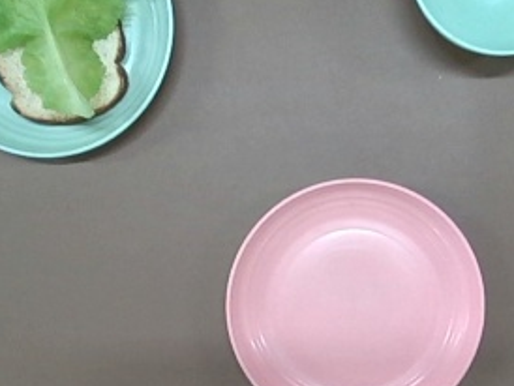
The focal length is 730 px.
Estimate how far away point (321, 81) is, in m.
0.571
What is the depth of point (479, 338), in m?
0.555
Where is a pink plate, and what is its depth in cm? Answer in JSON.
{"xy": [357, 287], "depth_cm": 58.1}
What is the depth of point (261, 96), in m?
0.573
